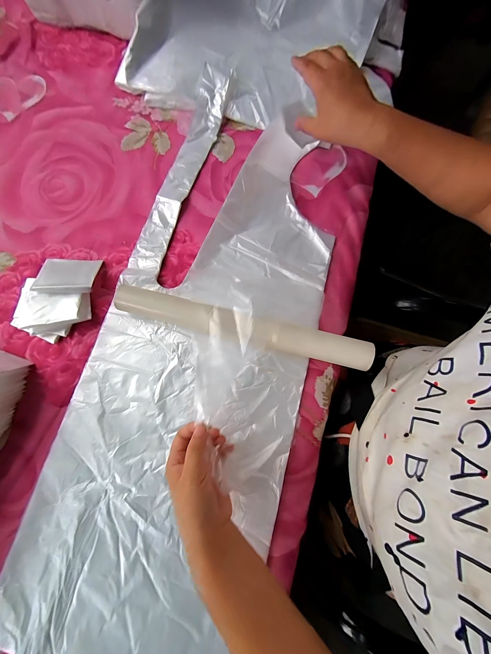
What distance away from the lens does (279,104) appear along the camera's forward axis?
43.9 centimetres

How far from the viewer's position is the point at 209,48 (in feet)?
1.465

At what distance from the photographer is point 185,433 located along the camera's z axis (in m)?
0.288

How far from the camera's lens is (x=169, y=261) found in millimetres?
399

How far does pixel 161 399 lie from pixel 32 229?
36.9 cm

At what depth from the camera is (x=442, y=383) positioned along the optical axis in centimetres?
22.8

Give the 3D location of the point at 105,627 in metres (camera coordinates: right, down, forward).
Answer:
(-0.162, 0.348, 0.286)

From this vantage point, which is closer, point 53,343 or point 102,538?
point 102,538

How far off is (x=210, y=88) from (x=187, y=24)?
134 millimetres

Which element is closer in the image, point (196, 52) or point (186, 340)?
point (186, 340)

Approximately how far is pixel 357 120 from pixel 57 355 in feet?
1.671

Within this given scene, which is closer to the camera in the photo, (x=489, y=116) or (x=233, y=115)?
(x=233, y=115)

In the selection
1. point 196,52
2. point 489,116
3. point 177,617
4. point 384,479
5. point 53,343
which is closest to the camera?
point 384,479

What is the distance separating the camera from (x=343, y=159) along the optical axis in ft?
1.392

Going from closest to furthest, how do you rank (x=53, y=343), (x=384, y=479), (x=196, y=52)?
(x=384, y=479)
(x=53, y=343)
(x=196, y=52)

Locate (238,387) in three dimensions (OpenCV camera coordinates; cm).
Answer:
(-1.0, 8.6, 34.8)

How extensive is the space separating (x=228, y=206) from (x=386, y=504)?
1.383 feet

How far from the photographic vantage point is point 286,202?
1.333ft

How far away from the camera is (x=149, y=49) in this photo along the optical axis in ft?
1.452

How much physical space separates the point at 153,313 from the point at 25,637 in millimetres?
399

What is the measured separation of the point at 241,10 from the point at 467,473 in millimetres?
753

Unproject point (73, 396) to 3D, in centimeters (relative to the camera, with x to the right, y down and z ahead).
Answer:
(-24.4, 9.8, 34.9)

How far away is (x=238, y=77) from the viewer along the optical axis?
0.441m
